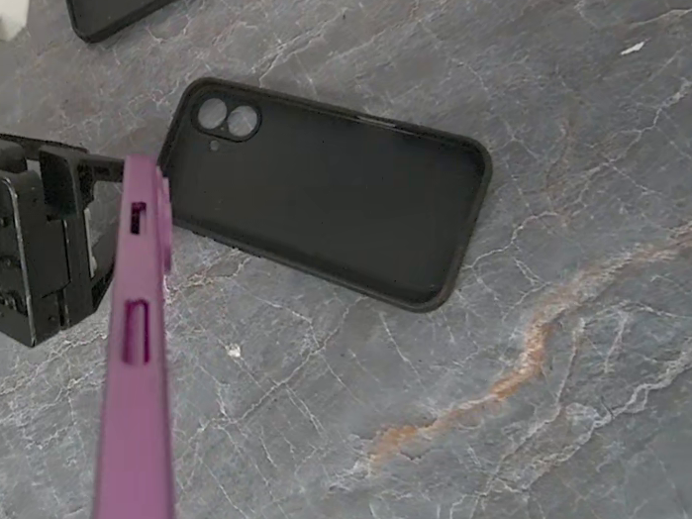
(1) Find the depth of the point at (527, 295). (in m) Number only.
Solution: 0.302
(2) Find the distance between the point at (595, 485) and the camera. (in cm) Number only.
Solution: 28.3
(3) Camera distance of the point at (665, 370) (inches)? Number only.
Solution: 11.4
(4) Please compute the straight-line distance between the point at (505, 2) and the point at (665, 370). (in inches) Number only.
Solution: 6.2
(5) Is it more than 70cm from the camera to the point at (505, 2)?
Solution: no
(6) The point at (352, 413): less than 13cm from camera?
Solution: no
